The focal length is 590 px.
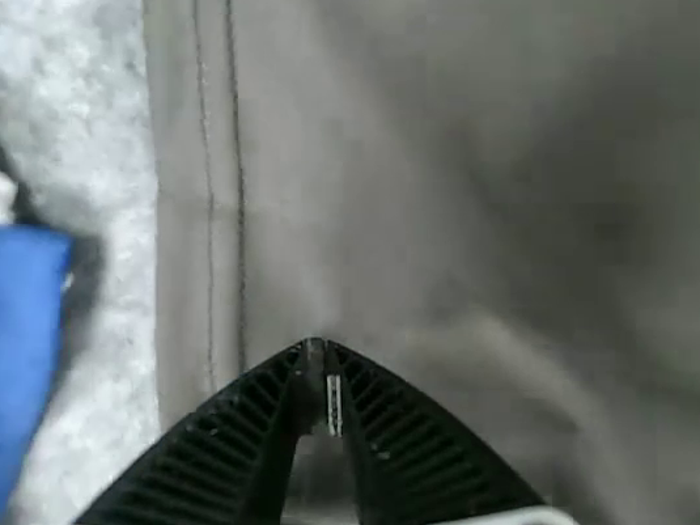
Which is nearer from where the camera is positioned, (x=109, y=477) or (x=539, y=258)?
(x=539, y=258)

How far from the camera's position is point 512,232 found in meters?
0.130

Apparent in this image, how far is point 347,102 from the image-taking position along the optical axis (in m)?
0.115

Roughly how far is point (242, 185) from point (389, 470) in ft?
0.209

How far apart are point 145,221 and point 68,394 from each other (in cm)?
5.9

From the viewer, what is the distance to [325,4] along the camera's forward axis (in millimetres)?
104

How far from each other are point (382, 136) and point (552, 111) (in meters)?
0.034

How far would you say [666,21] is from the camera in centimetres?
10.8

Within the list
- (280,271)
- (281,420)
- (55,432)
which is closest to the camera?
(281,420)

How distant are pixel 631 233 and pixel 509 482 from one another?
0.226 feet

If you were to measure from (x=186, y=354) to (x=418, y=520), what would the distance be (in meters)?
0.081

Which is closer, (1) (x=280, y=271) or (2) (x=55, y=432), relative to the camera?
(1) (x=280, y=271)

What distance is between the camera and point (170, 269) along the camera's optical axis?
0.133m

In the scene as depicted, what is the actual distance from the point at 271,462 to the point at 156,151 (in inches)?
2.60

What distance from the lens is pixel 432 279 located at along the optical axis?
5.28 inches

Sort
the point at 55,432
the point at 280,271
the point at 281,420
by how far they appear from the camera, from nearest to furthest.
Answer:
the point at 281,420
the point at 280,271
the point at 55,432

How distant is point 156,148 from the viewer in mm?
121

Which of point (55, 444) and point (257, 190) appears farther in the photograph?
point (55, 444)

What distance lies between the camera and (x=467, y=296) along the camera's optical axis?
0.135 meters

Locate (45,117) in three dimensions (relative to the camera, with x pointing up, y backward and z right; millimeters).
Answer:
(29, -120, -62)

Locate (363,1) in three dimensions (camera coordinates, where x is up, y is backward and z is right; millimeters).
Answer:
(45, -104, 2)

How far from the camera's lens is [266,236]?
12.7 centimetres

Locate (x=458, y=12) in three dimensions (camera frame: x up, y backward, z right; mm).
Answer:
(44, -106, 19)
